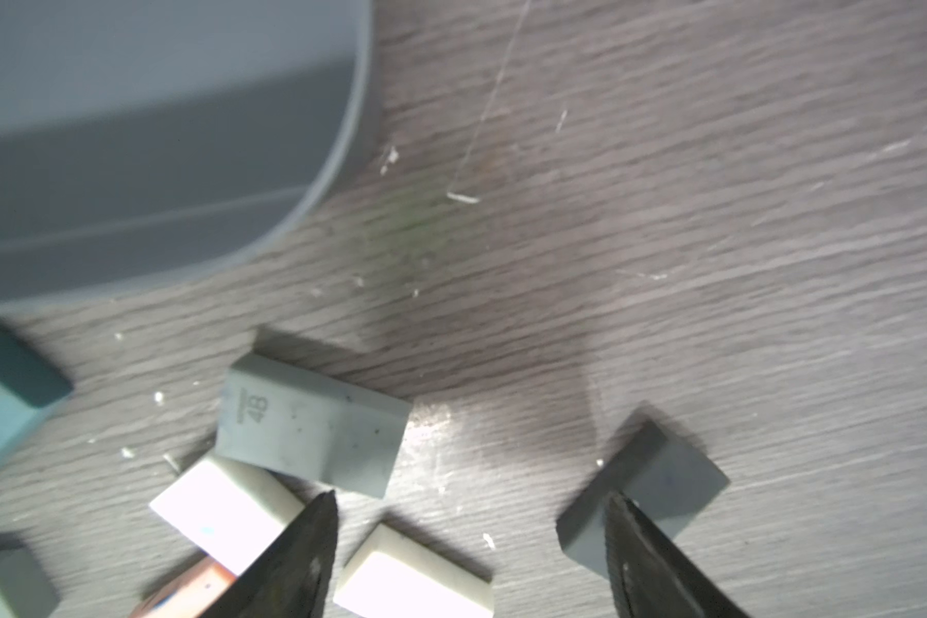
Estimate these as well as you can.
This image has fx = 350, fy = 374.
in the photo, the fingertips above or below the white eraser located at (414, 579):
above
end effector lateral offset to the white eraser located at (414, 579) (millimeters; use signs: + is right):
-20
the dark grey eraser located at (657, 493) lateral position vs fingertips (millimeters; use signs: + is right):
50
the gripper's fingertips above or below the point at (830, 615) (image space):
above
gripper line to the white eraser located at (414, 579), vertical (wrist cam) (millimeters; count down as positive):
27
